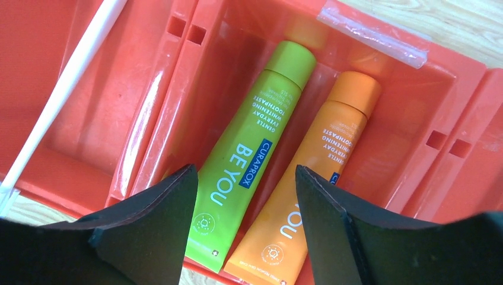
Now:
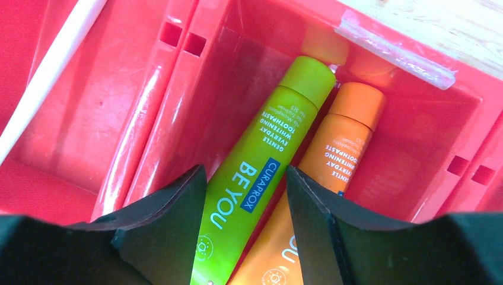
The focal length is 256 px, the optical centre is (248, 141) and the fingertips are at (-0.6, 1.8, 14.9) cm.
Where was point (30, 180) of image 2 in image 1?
[60, 165]
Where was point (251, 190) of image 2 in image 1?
[248, 169]
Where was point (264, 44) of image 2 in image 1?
[266, 38]
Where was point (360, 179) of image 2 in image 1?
[355, 161]
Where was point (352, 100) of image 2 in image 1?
[348, 87]
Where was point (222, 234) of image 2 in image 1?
[222, 210]
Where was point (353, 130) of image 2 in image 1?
[348, 116]
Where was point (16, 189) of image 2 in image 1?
[49, 172]
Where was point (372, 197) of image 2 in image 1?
[365, 177]
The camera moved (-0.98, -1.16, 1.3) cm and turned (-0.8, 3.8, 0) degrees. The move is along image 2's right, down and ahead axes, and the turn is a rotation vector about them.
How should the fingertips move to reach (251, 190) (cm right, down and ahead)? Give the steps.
Match in image 1: (248, 169)
Lens distortion: small
With the camera's turn undone = (248, 169) rotated by (0.8, -3.8, 0) degrees = (231, 165)
Disparity in y = 165 − 190 = -25 px
Pixels from centre = 165 − 141 = 24 px
Depth = (focal length × move down − pixels from centre × move ahead) ÷ disparity = (256 × (-1.16) − 24 × 1.3) ÷ (-25) = (-296.96 − 31.2) ÷ (-25) = -328.16 ÷ (-25) = 13.1 cm
Right of the camera = (x − centre x) × depth ÷ focal length = (251 − 248) × 13.1 ÷ 256 = 0.2 cm
Down from the camera = (y − centre y) × depth ÷ focal length = (190 − 141) × 13.1 ÷ 256 = 2.5 cm
Offset = (right, down, depth) − fingertips = (0.2, 2.5, 13.1) − (-0.6, 1.8, 14.9) = (0.8, 0.7, -1.8) cm
Between the fingers? yes
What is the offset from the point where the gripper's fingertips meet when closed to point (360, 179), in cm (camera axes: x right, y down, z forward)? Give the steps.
Match in image 1: (355, 161)
Lens distortion: small
With the camera's turn undone = (355, 161) rotated by (0.8, -3.8, 0) degrees = (335, 157)
Disparity in x = 335 − 360 = -25 px
Pixels from centre = 335 − 248 = 87 px
Depth = (focal length × move right − pixels from centre × move ahead) ÷ disparity = (256 × (-0.98) − 87 × 1.3) ÷ (-25) = (-250.88 − 113.1) ÷ (-25) = -363.98 ÷ (-25) = 14.6 cm
Right of the camera = (x − centre x) × depth ÷ focal length = (360 − 248) × 14.6 ÷ 256 = 6.4 cm
Down from the camera = (y − centre y) × depth ÷ focal length = (179 − 141) × 14.6 ÷ 256 = 2.2 cm
Offset = (right, down, depth) − fingertips = (6.4, 2.2, 14.6) − (-0.6, 1.8, 14.9) = (7.0, 0.4, -0.3) cm
Between the fingers? no
